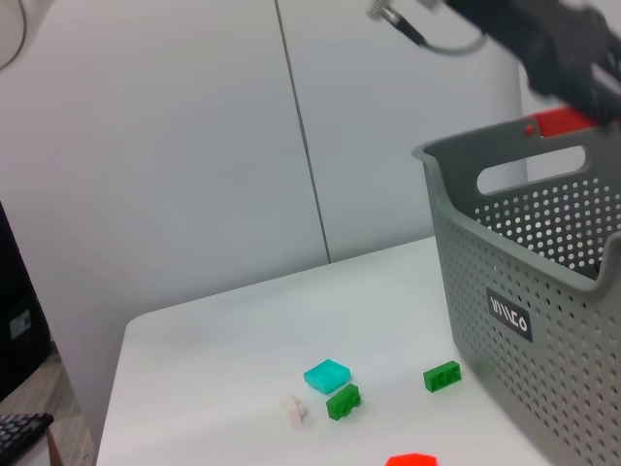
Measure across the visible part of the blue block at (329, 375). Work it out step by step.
Physical size: about 3.5 cm
Edges: (312, 386), (343, 367)
Size in pixels = sqrt((343 - 312)^2 + (386 - 367)^2) = 36 px
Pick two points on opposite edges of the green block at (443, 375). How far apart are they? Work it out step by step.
Physical size: about 3.4 cm
Edges: (425, 384), (459, 369)
Size in pixels = sqrt((459 - 425)^2 + (384 - 369)^2) = 37 px
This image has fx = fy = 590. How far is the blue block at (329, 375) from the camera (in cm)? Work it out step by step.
Distance from the camera = focal length * physical size / size in pixels = 590 * 3.5 / 36 = 57.4 cm
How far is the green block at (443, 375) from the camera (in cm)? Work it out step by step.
Distance from the camera = focal length * physical size / size in pixels = 590 * 3.4 / 37 = 54.2 cm
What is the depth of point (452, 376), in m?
0.519
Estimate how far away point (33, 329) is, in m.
0.998
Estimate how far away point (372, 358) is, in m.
0.587
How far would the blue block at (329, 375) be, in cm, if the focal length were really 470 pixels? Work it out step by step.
Distance from the camera = focal length * physical size / size in pixels = 470 * 3.5 / 36 = 45.7 cm
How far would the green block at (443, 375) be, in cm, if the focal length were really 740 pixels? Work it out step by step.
Distance from the camera = focal length * physical size / size in pixels = 740 * 3.4 / 37 = 68.0 cm
